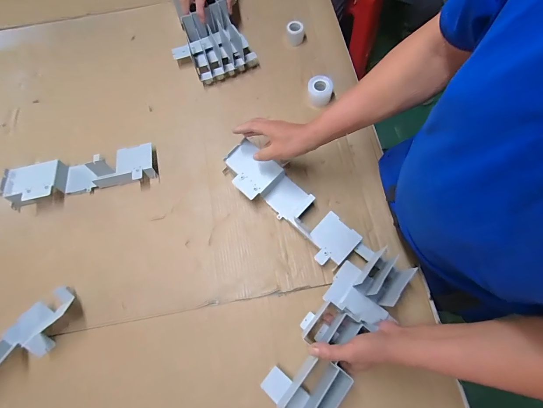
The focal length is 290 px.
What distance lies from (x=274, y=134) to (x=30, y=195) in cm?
53.6

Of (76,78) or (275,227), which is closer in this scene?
(275,227)

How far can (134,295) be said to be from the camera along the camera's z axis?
0.588 metres

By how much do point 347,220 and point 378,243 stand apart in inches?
3.07

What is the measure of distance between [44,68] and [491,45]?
979mm

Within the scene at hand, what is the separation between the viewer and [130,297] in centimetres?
58.9

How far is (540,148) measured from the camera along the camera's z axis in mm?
225

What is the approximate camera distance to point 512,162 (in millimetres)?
251

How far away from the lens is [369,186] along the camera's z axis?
63.9cm

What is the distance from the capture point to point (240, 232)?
2.034ft

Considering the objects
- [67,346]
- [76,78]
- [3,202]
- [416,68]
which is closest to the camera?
[416,68]

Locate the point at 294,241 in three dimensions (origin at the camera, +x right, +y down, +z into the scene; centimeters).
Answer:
(4.9, 7.9, 60.8)

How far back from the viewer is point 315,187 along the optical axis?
2.116 feet

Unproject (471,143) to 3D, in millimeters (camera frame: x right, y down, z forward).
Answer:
(198, -60, 286)

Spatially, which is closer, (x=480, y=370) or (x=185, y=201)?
(x=480, y=370)

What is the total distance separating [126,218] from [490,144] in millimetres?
642

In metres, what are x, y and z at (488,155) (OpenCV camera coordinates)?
(0.204, -0.045, 0.273)

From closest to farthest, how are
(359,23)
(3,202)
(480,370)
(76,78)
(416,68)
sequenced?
(480,370) < (416,68) < (3,202) < (76,78) < (359,23)

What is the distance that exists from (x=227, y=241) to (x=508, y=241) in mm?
469

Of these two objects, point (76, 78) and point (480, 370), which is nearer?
point (480, 370)

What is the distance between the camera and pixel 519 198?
257 millimetres

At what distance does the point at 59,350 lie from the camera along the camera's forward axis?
561 millimetres

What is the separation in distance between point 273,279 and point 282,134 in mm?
288
